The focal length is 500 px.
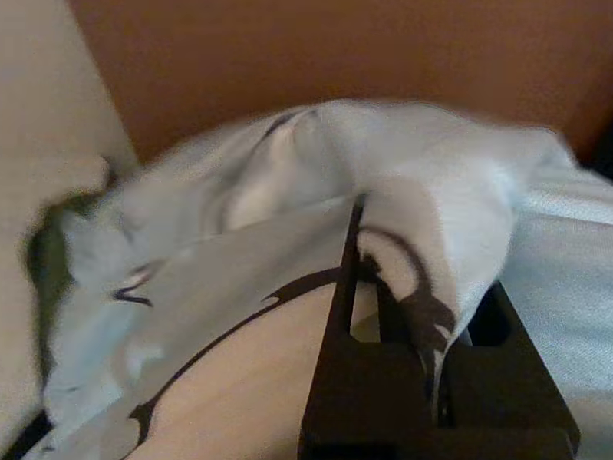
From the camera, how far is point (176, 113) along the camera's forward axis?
46.4 cm

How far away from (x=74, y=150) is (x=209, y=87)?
250 millimetres

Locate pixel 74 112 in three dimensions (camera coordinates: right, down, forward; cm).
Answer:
(-24.5, -12.5, 55.7)

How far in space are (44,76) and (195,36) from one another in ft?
0.699

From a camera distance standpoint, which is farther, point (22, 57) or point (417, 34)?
point (22, 57)

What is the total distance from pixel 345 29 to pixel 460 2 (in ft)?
0.286

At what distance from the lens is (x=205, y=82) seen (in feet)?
1.408

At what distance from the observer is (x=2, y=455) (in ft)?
1.457

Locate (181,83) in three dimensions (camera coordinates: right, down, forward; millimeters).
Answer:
(-105, -125, 435)

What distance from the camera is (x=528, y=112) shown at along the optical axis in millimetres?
411

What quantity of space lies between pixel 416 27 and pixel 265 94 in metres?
0.140

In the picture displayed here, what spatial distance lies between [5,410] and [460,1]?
500 mm

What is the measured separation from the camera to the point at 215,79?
1.398ft

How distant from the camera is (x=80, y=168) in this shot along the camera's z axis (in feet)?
1.973

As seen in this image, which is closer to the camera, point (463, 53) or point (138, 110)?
point (463, 53)

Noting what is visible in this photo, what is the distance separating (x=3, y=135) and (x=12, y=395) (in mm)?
290

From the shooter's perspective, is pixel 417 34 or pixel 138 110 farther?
pixel 138 110

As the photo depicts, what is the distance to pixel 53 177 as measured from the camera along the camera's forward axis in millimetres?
594

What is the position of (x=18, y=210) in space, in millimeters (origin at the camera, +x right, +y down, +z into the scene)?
(-305, -21, 570)

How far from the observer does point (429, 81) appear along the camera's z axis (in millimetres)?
397

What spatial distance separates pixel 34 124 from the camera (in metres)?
0.574
